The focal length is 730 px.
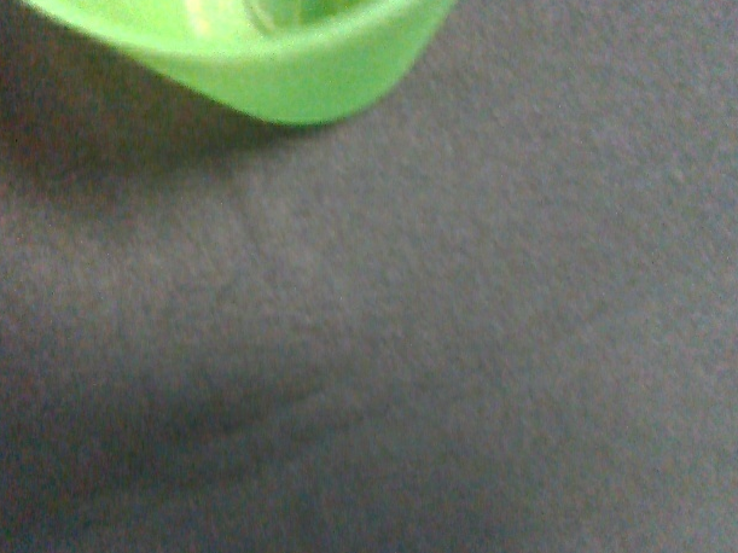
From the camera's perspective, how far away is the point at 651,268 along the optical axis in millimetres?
161

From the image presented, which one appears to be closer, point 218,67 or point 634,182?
point 218,67

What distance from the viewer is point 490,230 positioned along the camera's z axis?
16.2 cm

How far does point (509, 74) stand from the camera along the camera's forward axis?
163mm

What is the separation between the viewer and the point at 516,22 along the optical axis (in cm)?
16.3

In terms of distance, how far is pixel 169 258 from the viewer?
16.3cm

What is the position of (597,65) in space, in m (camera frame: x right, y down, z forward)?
(0.050, -0.046, 0.162)

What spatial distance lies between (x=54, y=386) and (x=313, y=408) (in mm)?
57

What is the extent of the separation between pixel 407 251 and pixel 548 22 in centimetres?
5.9

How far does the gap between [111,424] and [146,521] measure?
23 millimetres

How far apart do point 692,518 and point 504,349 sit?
0.179 ft

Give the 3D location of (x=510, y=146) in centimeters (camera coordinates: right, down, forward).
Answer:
(3.1, -2.9, 16.2)

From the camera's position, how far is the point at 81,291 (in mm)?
164

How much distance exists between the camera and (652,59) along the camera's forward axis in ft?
0.532

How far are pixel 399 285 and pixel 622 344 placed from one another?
5.1cm

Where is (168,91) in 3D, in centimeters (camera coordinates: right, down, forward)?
(-4.4, -4.1, 16.4)

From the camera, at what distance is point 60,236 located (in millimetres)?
164

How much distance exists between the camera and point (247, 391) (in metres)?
0.163

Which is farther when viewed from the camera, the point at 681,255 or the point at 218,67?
the point at 681,255

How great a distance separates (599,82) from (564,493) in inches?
3.56
